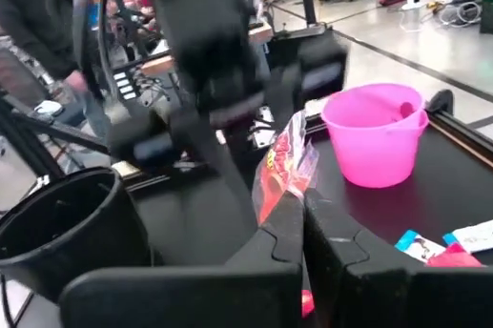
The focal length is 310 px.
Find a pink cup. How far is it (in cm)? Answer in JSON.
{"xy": [383, 116], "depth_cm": 52.4}
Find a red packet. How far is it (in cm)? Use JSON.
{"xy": [454, 257], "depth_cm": 33.2}
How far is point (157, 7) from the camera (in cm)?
18.1
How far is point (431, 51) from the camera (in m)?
3.03
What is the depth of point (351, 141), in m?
0.43
